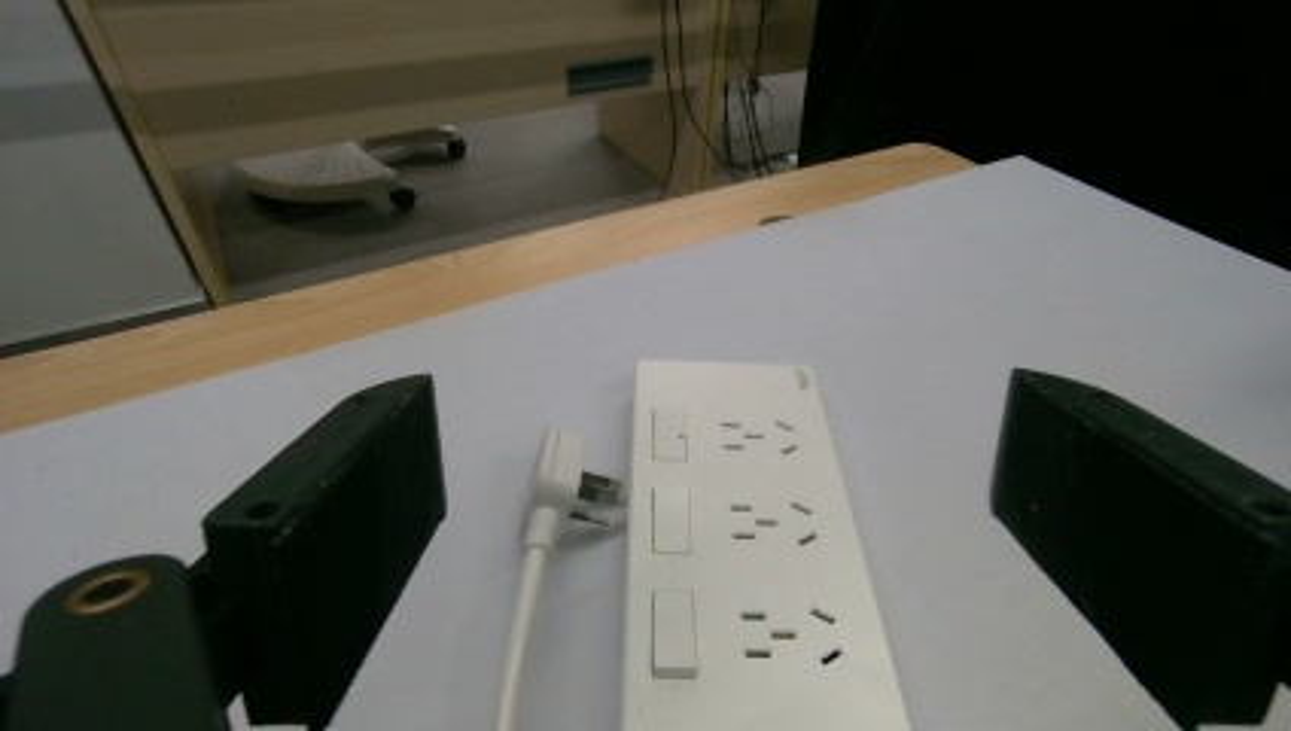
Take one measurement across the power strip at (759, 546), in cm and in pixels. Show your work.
Real size ≈ 8.3 cm
Endpoints: (631, 546), (860, 546)
Apparent size = 860 - 631 = 229 px
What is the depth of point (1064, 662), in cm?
23.4
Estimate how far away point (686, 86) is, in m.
1.579
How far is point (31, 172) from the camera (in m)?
1.033
